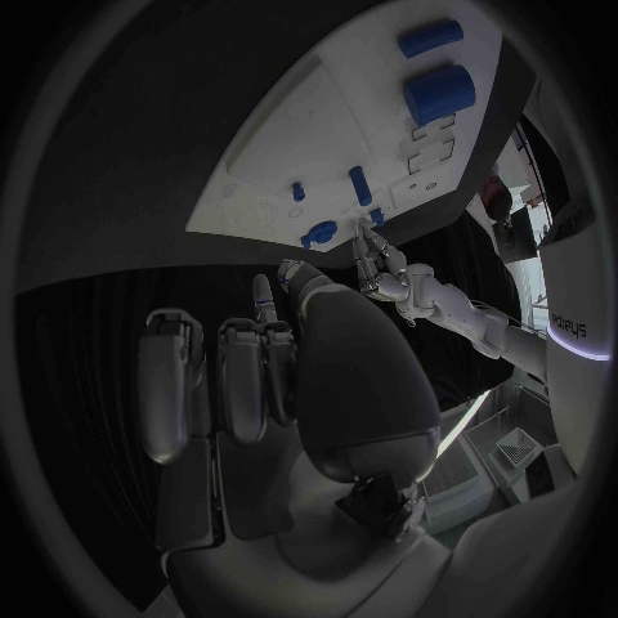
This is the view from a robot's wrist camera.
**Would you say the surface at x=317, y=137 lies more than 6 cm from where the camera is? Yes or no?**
yes

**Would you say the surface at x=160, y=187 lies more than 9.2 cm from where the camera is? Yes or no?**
yes

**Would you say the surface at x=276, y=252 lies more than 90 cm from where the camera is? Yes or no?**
no

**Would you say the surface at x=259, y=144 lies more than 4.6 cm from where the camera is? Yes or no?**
yes

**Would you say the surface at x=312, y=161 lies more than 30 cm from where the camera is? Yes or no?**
no

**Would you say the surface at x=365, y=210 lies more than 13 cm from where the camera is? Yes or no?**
yes

